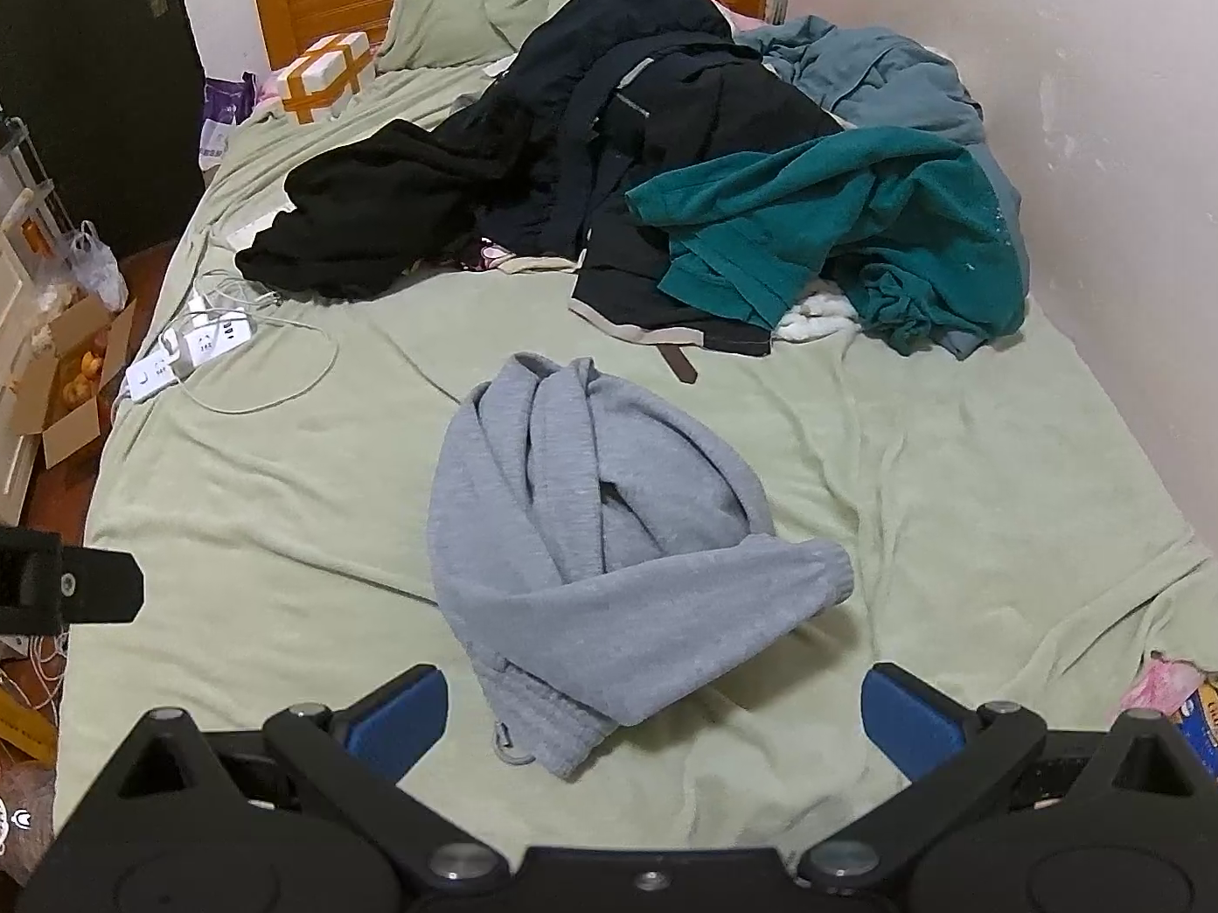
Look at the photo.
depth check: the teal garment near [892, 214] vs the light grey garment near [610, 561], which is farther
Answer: The teal garment is further away.
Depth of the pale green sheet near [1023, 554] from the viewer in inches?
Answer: Somewhere near 26.1 inches.
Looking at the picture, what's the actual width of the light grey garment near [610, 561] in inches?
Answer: Probably around 11.8 inches.
